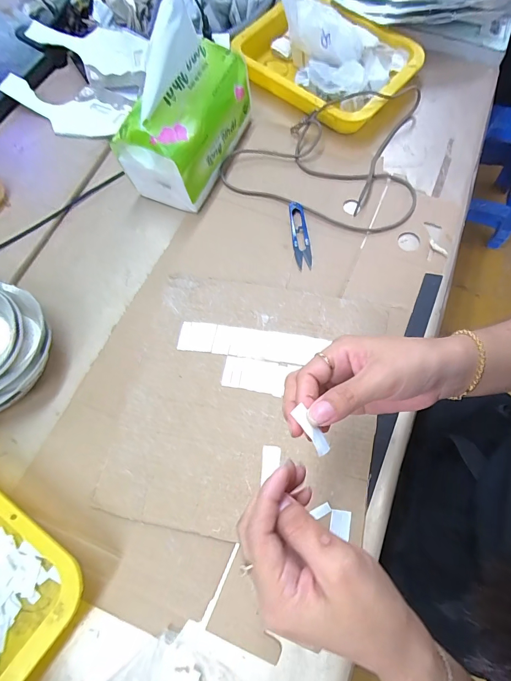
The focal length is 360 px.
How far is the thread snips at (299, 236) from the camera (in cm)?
47.6
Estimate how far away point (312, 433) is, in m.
0.231
